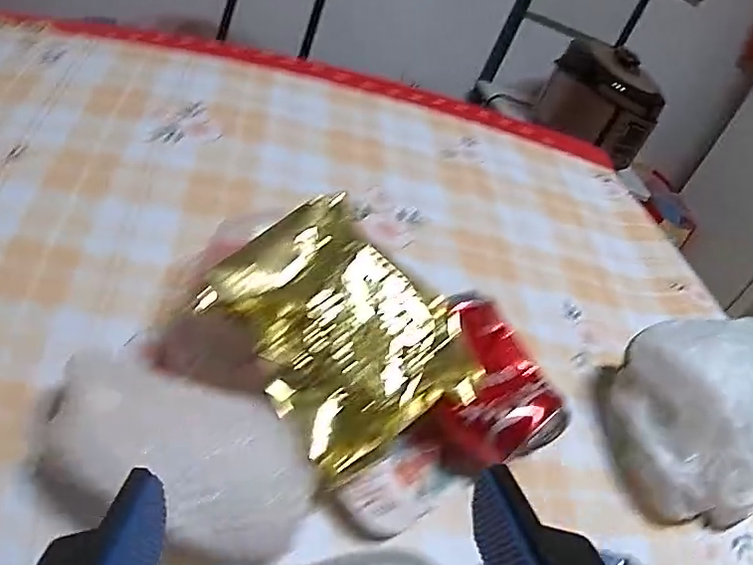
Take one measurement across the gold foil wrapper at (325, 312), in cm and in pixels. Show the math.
Real span ~ 12.0 cm
Opposite edges: (265, 231), (409, 424)
Span in the image = sqrt((409 - 265)**2 + (424 - 231)**2) = 241 px
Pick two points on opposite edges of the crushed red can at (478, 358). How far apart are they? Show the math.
Real span ~ 9.6 cm
Opposite edges: (453, 296), (517, 455)
Span in the image = sqrt((517 - 453)**2 + (455 - 296)**2) = 171 px
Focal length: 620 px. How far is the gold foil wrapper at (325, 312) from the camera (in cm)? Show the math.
Distance = focal length * real span / span in the image = 620 * 12.0 / 241 = 30.9 cm
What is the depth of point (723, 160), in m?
1.542
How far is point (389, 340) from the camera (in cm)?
30.0
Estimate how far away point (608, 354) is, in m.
0.442
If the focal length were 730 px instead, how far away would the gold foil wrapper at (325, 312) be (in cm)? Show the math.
Distance = focal length * real span / span in the image = 730 * 12.0 / 241 = 36.3 cm
